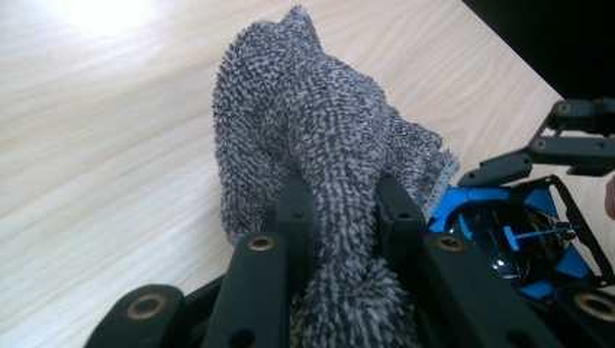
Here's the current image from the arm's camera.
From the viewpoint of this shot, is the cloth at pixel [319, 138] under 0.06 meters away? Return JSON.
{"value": false}
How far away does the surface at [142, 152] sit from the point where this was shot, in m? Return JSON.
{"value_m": 0.183}
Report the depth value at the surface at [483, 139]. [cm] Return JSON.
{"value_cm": 29.8}
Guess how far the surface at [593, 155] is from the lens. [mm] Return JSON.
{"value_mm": 151}
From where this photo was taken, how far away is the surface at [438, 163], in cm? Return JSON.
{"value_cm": 11.5}
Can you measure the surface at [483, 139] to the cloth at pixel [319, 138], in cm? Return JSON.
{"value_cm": 26.7}
